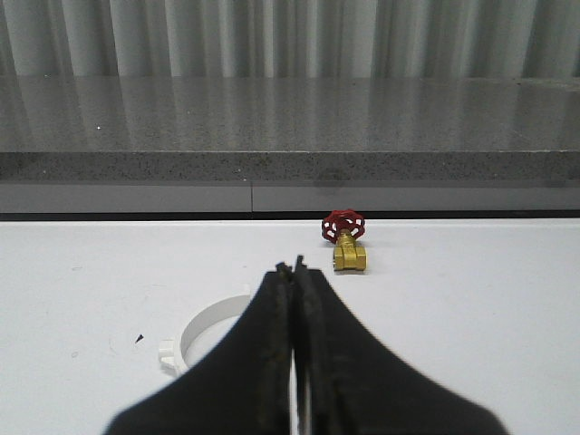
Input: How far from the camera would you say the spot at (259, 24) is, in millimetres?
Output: 1075 millimetres
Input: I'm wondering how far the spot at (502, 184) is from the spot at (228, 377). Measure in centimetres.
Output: 59.5 centimetres
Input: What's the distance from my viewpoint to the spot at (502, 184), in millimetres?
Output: 588 millimetres
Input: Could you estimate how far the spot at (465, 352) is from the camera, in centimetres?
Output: 37.3 centimetres
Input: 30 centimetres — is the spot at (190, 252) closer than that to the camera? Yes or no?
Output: no
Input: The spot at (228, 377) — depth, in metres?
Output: 0.070 metres
